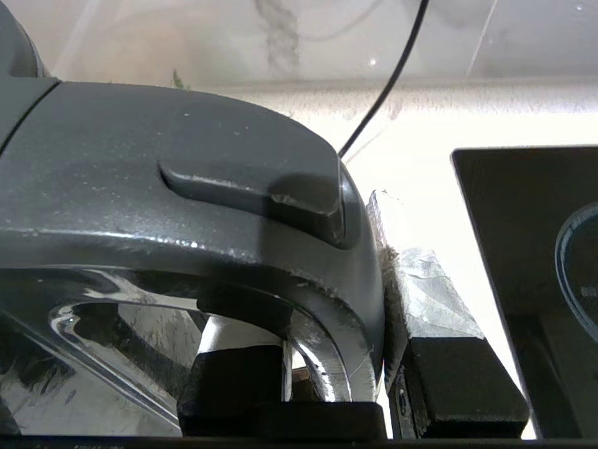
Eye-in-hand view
the spot at x=435, y=95 observed depth - 49.2 cm
farthest of the spot at x=482, y=317 and the spot at x=302, y=43 - the spot at x=302, y=43
the spot at x=266, y=24 depth estimate - 41.6 cm
the spot at x=412, y=96 distance from viewpoint - 49.6 cm
the spot at x=456, y=25 depth from viewpoint - 41.5 cm
camera-to-spot at x=472, y=280 distance - 38.6 cm
